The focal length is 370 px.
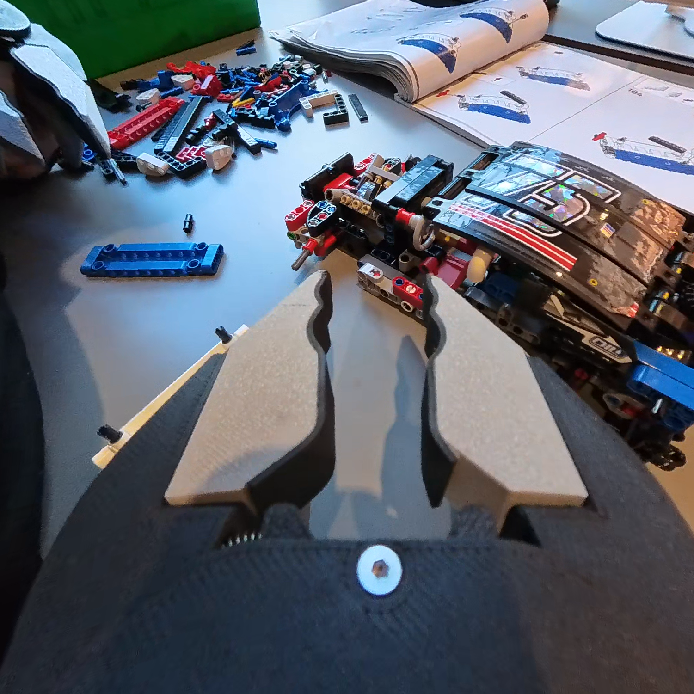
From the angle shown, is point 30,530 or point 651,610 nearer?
point 651,610

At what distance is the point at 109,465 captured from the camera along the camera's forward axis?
0.073 meters

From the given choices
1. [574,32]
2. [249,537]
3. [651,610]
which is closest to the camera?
[651,610]

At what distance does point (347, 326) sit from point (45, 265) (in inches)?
8.66

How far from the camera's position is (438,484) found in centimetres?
7.8

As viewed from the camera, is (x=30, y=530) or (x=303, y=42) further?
(x=303, y=42)

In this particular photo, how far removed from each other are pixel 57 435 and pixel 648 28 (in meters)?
0.639

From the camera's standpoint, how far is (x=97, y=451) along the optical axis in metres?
0.195

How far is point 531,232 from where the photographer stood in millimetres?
138

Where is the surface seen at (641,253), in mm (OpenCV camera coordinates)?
(117, -38, 134)

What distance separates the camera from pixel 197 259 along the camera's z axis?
9.59 inches

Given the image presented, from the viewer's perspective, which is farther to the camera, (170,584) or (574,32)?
(574,32)

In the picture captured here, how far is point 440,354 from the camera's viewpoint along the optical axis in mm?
93

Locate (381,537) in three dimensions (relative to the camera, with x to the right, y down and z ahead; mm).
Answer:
(16, 75, 157)

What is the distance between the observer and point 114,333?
0.762 ft

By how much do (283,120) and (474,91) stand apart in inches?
7.12

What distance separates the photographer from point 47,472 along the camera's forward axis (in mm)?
194

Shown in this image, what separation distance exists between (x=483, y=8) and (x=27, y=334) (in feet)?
1.560

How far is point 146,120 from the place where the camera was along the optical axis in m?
0.352

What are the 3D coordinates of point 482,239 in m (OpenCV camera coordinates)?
(0.054, -0.043, 0.140)

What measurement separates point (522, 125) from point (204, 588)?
36.0 cm

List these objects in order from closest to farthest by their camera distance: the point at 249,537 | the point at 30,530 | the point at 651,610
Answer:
the point at 651,610 < the point at 249,537 < the point at 30,530

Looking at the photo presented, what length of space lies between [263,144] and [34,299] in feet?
0.662
